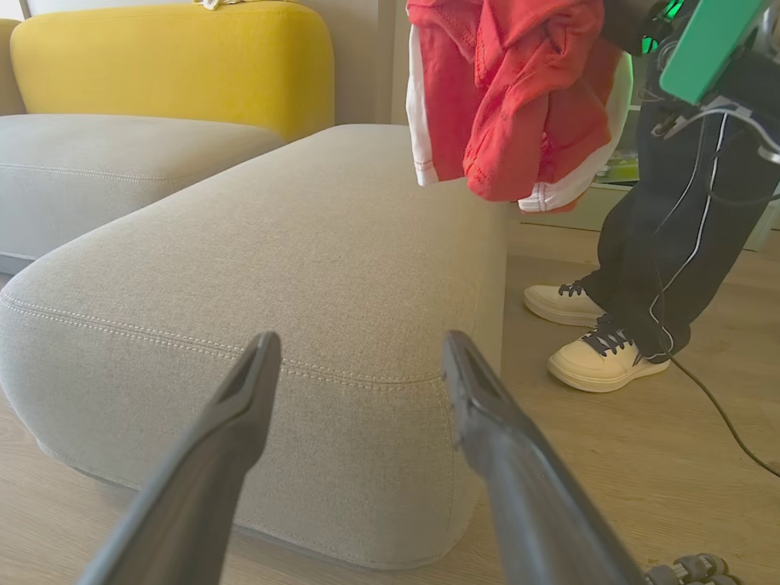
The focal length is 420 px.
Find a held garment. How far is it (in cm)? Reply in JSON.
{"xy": [513, 94], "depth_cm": 20.0}
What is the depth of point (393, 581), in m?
0.52
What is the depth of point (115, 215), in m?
0.86
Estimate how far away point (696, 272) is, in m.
0.69
